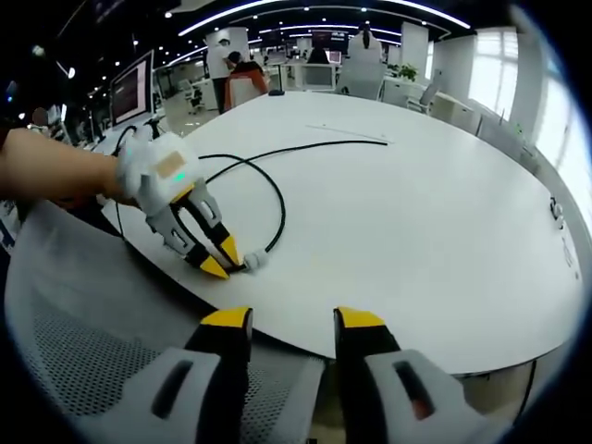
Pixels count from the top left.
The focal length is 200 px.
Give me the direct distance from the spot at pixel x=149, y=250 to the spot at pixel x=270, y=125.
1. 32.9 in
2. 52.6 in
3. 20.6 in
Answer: 3. 20.6 in
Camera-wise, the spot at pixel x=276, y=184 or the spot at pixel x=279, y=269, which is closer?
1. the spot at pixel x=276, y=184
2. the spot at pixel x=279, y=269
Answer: 2. the spot at pixel x=279, y=269
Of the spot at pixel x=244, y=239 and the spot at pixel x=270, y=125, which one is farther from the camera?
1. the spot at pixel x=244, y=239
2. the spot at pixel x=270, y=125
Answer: 2. the spot at pixel x=270, y=125
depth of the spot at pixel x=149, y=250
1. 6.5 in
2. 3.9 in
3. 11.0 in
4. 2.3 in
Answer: 3. 11.0 in
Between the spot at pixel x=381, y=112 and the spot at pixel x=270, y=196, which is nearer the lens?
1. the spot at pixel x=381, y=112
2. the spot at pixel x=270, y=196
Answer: 2. the spot at pixel x=270, y=196
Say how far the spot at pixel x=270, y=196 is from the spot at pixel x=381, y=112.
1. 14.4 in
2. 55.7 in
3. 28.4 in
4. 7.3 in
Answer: 3. 28.4 in
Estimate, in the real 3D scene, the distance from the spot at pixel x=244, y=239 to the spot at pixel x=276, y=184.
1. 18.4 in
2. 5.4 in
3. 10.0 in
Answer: 2. 5.4 in
